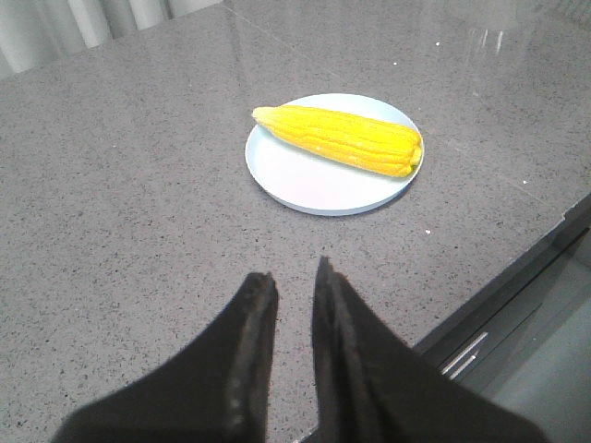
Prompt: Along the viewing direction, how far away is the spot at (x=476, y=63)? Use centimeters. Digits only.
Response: 58.8

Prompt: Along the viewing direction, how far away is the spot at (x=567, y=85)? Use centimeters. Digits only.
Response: 54.2

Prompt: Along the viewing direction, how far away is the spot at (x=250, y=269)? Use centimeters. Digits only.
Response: 39.1

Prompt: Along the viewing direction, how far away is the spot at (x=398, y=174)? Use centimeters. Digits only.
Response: 43.4

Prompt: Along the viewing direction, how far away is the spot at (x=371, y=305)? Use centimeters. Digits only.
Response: 36.0

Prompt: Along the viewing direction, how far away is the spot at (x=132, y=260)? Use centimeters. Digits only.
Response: 40.5

